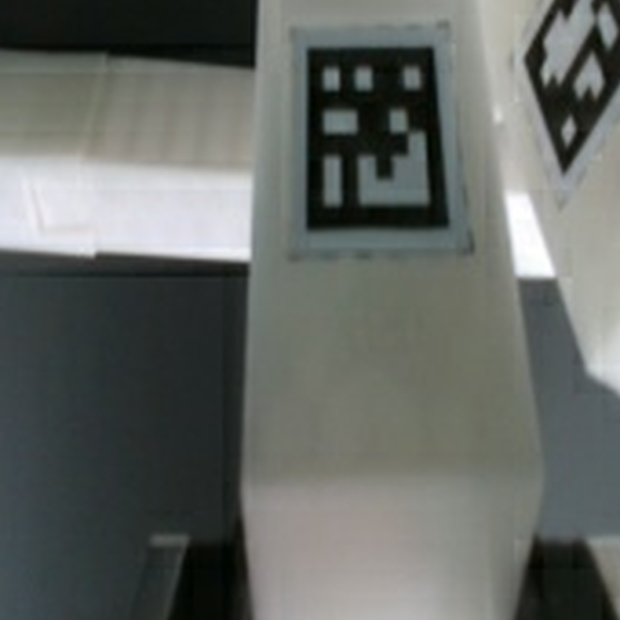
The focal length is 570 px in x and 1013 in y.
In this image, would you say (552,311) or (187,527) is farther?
(187,527)

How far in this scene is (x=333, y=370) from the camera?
2.91 inches

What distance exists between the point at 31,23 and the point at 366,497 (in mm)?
155

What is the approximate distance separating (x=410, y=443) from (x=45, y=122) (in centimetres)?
13.9

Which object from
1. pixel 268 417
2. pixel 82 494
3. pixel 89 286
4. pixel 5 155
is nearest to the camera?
pixel 268 417

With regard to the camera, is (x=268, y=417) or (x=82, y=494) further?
(x=82, y=494)

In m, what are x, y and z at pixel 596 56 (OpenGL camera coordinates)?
(0.052, 0.026, -0.102)

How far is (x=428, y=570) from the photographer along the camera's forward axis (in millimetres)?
76

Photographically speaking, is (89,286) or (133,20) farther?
(89,286)

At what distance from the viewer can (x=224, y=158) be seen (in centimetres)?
16.8

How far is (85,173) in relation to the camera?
0.166 meters

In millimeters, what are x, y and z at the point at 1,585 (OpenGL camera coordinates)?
(-167, -84, -328)

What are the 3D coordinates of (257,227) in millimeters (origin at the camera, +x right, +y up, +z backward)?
(-7, 6, -80)

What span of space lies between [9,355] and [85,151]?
0.106 meters

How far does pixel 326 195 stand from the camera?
81 mm

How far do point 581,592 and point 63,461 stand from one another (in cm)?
25.1

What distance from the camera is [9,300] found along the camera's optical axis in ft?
0.762

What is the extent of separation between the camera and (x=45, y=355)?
246 millimetres

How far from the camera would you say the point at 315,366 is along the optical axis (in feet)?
0.243

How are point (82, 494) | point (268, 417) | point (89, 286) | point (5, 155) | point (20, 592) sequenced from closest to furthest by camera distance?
point (268, 417) → point (5, 155) → point (89, 286) → point (82, 494) → point (20, 592)

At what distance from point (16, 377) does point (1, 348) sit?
0.43 inches

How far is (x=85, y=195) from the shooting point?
168 mm
